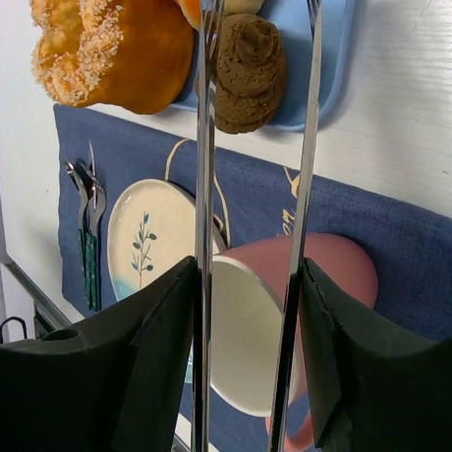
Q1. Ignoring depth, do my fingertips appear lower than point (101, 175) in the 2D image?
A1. yes

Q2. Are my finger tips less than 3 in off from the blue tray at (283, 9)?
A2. no

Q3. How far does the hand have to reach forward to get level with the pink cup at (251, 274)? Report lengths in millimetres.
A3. 10 mm

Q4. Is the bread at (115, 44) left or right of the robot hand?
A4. left

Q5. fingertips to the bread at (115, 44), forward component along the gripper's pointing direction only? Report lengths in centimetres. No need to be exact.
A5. 17 cm

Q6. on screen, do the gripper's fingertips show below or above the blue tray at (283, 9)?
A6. below

